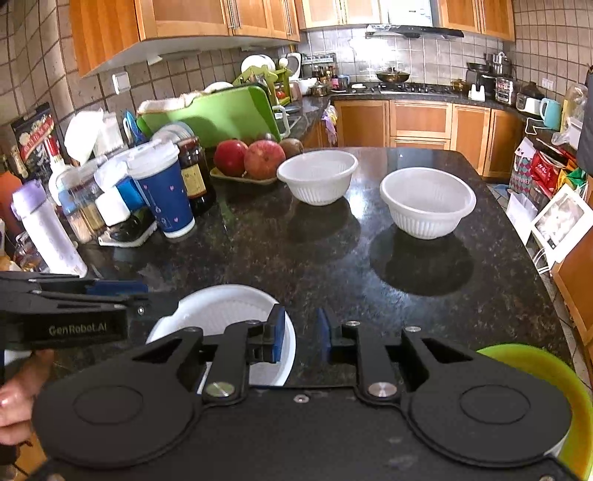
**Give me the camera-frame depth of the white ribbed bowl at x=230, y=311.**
21.0 cm

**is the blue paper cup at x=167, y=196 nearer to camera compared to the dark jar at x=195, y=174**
yes

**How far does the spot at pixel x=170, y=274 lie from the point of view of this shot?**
35.9 cm

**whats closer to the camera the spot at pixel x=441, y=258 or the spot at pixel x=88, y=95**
the spot at pixel x=441, y=258

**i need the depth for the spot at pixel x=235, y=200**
50.0 cm

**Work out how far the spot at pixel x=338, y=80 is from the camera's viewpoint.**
235.7 cm

